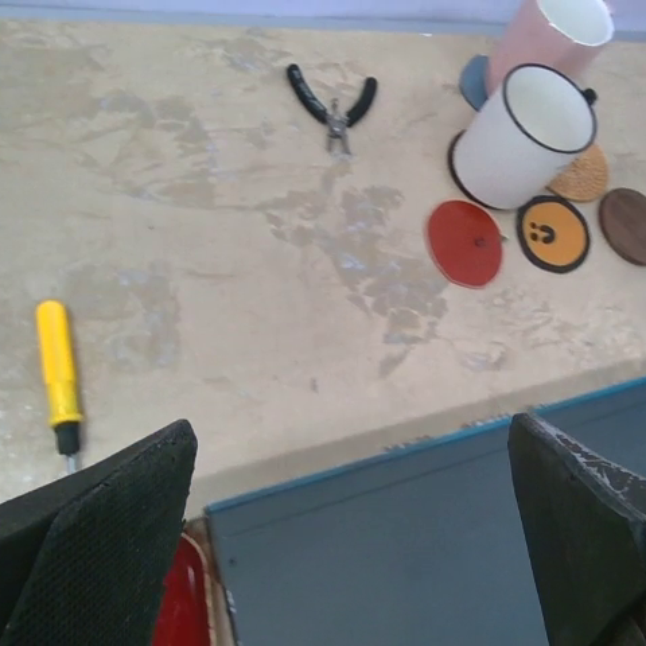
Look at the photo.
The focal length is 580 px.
If the white cup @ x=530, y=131 and the black handle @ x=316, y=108 were packed in a box in reverse order from how the photo shows them, which side would the black handle be on, left or right? Answer: Right.
Suppose wrapping paper unrolled sideways across the frame reached the white cup first and the black handle second. Which edge, left or right, did it start at? Answer: Right.
